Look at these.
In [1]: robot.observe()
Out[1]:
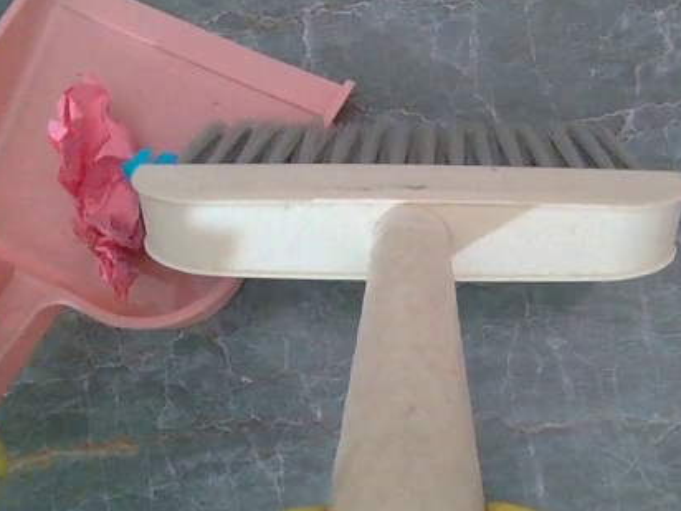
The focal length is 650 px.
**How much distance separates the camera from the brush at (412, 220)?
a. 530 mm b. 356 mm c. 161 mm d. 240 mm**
c. 161 mm

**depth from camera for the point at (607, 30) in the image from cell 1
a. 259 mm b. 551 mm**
a. 259 mm

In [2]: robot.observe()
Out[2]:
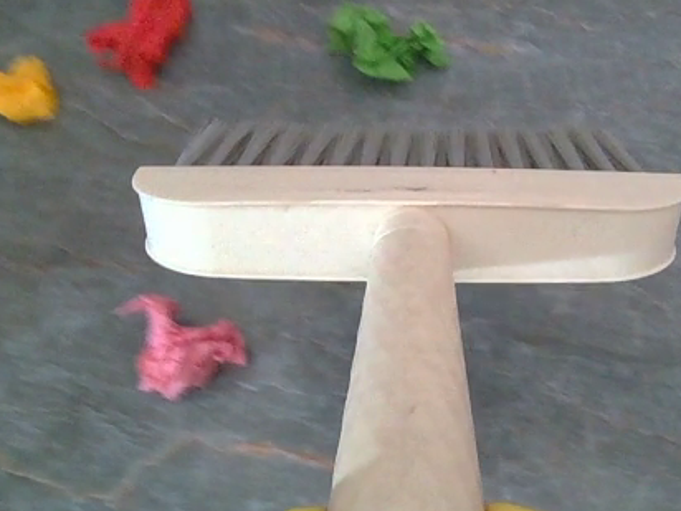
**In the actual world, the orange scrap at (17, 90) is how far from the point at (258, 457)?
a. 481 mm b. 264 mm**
b. 264 mm

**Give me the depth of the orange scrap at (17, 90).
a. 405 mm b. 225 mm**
a. 405 mm

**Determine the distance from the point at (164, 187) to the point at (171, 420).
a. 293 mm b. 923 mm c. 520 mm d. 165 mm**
d. 165 mm

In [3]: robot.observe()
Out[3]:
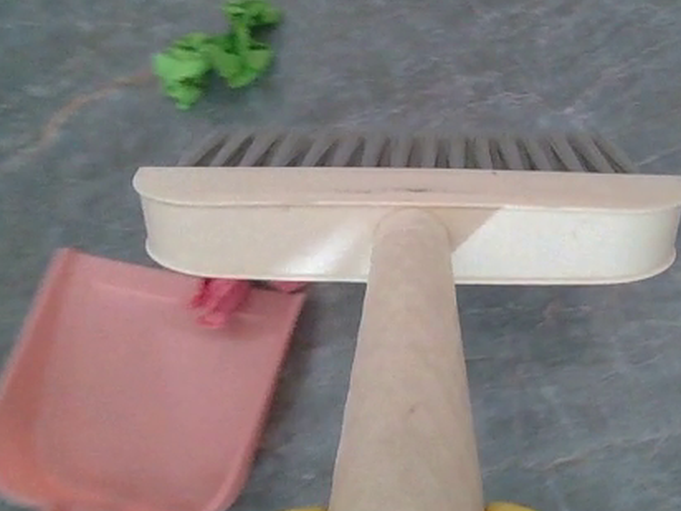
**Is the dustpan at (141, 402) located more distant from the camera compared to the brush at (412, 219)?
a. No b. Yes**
b. Yes

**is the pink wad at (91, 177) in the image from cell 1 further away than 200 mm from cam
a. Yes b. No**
a. Yes

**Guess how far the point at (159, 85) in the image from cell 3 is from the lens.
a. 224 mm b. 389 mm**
b. 389 mm

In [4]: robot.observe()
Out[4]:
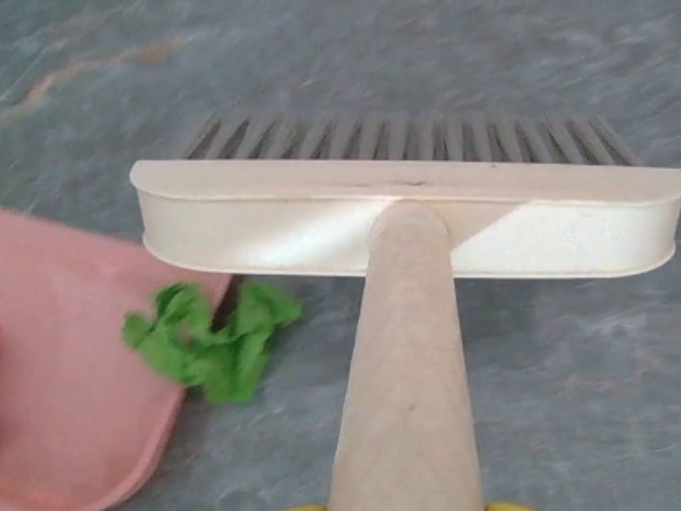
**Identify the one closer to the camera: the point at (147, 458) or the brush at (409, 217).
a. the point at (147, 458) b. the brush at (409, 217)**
b. the brush at (409, 217)

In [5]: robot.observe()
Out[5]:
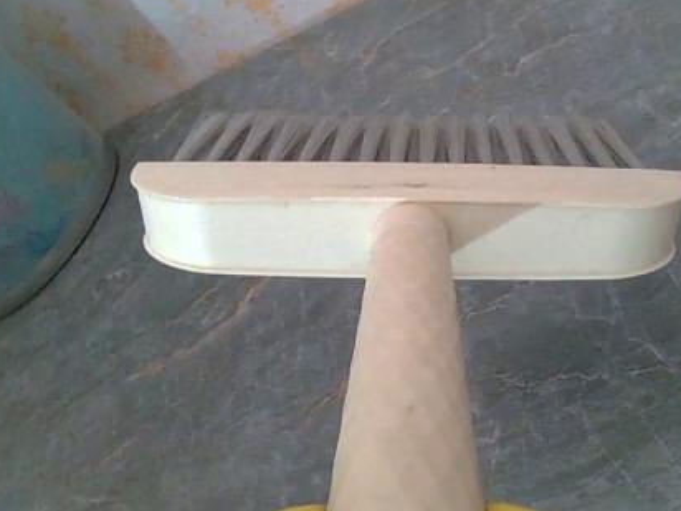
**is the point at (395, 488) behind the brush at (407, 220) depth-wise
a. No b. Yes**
a. No

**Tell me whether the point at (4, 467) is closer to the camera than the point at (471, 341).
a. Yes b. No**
b. No

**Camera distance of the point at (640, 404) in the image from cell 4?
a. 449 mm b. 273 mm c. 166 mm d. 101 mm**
b. 273 mm

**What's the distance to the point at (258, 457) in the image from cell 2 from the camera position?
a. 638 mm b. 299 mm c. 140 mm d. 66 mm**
b. 299 mm

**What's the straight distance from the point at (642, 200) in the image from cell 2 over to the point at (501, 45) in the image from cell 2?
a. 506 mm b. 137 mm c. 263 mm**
c. 263 mm

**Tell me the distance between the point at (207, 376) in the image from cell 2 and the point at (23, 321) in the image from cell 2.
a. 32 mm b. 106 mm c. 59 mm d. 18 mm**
b. 106 mm

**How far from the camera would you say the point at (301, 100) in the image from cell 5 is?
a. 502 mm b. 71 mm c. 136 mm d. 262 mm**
a. 502 mm

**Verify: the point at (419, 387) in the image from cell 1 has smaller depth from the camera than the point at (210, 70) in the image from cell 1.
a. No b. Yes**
b. Yes

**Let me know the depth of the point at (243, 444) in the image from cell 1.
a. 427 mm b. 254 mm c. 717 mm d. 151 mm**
b. 254 mm

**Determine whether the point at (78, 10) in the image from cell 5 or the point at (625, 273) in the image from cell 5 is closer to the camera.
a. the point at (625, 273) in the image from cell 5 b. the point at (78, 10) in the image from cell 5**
a. the point at (625, 273) in the image from cell 5

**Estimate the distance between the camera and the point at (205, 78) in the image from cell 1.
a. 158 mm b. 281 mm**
b. 281 mm

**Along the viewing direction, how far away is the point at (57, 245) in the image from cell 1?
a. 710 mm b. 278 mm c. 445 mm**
b. 278 mm

